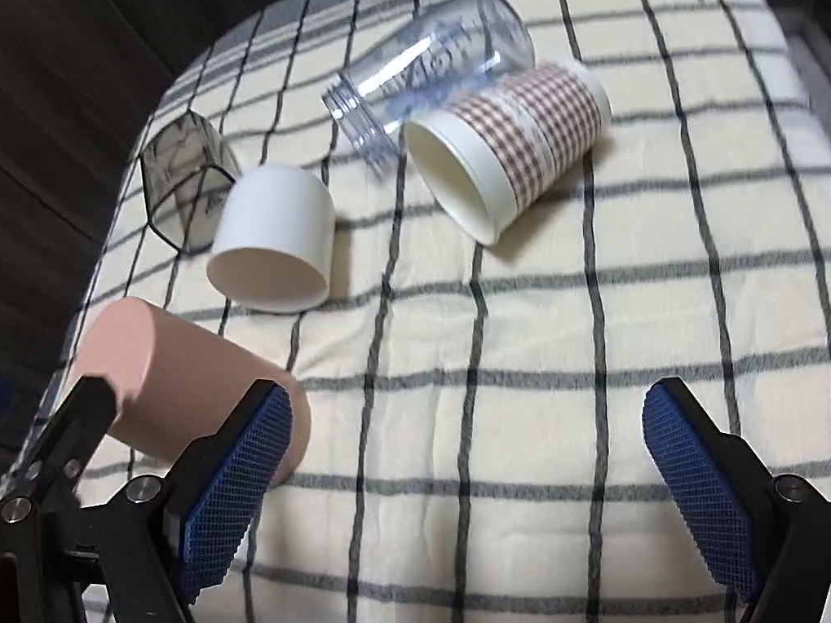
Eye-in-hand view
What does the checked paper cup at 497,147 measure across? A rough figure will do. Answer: 59 mm.
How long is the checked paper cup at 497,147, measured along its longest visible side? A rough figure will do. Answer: 107 mm.
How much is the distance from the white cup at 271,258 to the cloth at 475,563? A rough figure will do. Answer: 171 mm.
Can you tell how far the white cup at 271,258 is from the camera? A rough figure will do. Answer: 233 mm.
